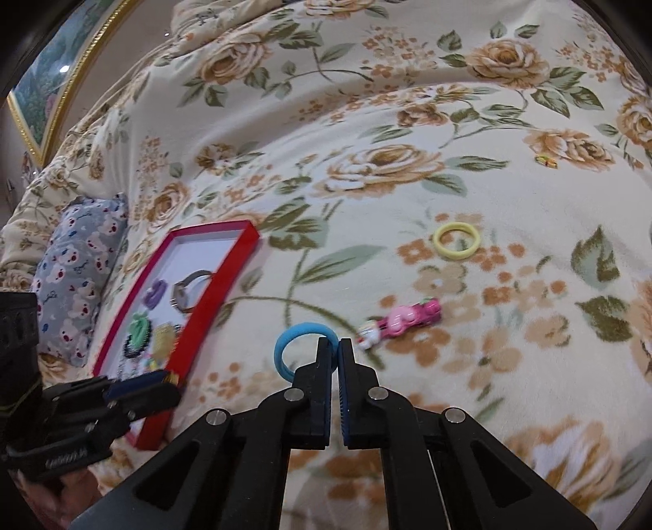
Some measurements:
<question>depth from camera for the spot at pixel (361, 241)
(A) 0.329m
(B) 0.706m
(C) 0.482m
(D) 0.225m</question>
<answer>(D) 0.225m</answer>
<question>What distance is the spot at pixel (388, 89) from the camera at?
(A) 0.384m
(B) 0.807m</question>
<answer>(A) 0.384m</answer>
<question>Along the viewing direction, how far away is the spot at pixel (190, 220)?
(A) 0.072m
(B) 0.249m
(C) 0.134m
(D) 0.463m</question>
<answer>(D) 0.463m</answer>
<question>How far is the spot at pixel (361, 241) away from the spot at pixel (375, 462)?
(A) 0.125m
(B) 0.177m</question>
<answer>(B) 0.177m</answer>
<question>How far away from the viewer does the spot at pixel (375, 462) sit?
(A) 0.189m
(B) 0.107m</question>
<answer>(B) 0.107m</answer>
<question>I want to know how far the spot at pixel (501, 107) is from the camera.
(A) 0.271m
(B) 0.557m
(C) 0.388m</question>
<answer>(A) 0.271m</answer>
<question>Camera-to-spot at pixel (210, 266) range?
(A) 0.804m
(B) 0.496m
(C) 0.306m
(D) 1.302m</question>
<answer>(C) 0.306m</answer>
